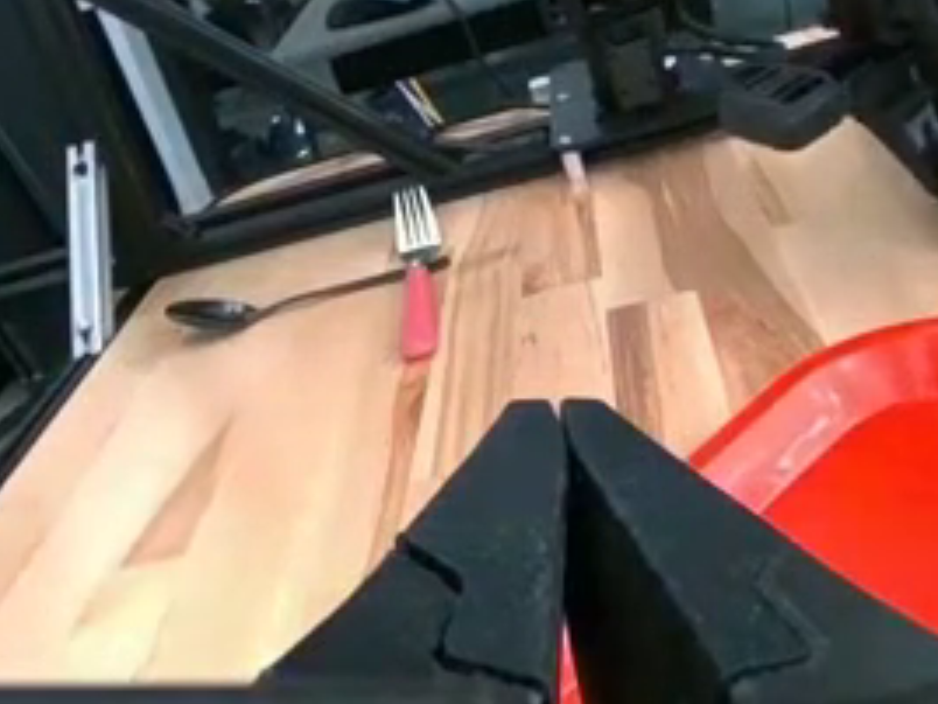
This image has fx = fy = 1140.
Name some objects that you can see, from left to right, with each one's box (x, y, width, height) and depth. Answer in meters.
- black spoon: [164, 266, 242, 70], 0.684 m
- fork with red handle: [392, 186, 52, 175], 0.714 m

